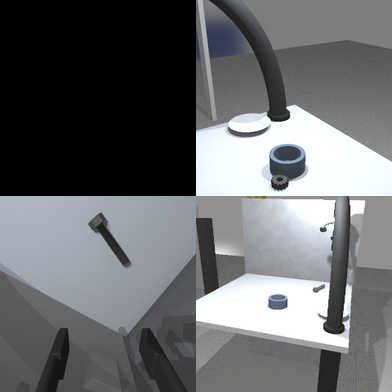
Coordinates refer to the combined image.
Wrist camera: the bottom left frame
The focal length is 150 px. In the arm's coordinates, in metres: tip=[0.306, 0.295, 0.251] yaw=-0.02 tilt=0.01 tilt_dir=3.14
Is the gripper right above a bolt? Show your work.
Bolt: at (109, 239)
Going straight down, the gripper lands at: (98, 273)
Gap right in the picture ≈ 0.021 m
Gap up in the picture ≈ 0.080 m
Picture right, in the arm's axes = (cos(yaw), sin(yaw)) = (cos(-0.02), sin(-0.02)) = (1.000, -0.020)
Picture up, in the arm's axes = (-sin(yaw), cos(yaw)) = (0.020, 1.000)
Move = gap right * picture right + gap up * picture up = 0.021 * (1.000, -0.020) + 0.080 * (0.020, 1.000) = (0.023, 0.080) m
Target = tip + move = (0.306, 0.295) + (0.023, 0.080) = (0.329, 0.375) m
Length of the move = sqrt(0.023^2 + 0.080^2) = 0.083 m
Lined up (within 0.02 m)? 0.083 >= 0.02, so no
